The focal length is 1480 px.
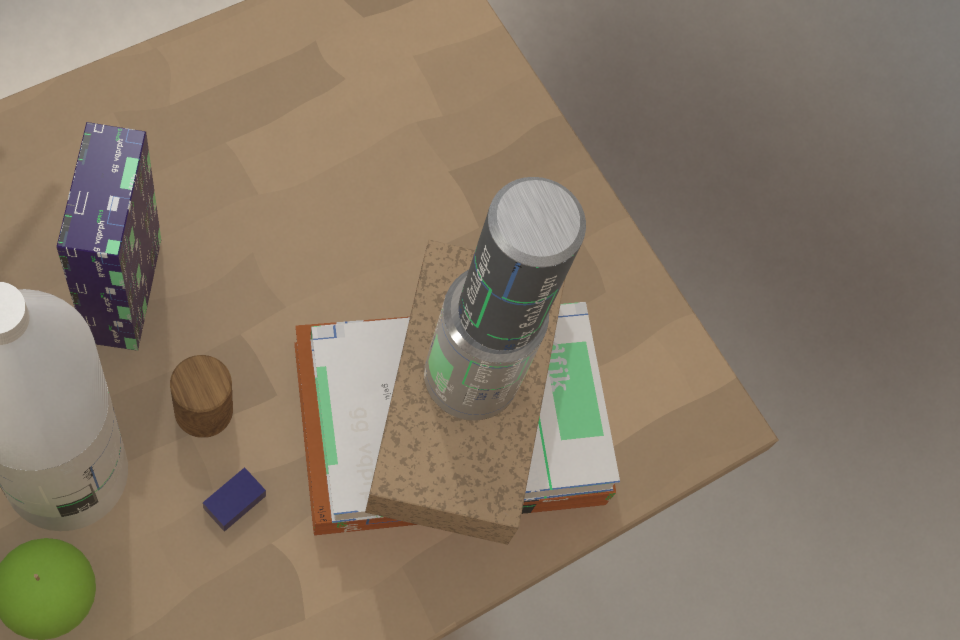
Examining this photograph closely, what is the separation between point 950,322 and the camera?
6.650ft

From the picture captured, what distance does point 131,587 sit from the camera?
1.040m

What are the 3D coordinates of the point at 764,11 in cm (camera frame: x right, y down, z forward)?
(42.0, -45.5, 217.8)

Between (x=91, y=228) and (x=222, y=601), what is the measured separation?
28.3 centimetres

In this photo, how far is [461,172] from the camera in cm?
120.0

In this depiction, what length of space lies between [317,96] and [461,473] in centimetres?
37.8

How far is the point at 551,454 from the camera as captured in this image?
1058mm

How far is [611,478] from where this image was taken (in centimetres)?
105.7

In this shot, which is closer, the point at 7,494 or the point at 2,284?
the point at 2,284

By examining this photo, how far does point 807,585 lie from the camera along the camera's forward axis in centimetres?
185.8

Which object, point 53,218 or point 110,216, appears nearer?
point 110,216

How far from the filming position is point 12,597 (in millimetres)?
970

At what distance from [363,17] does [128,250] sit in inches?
14.09

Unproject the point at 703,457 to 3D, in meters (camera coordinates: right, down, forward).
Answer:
(0.172, 0.106, 1.137)

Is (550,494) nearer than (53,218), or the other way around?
(550,494)

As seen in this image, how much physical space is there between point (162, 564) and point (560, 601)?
0.841 m

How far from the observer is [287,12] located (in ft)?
4.047
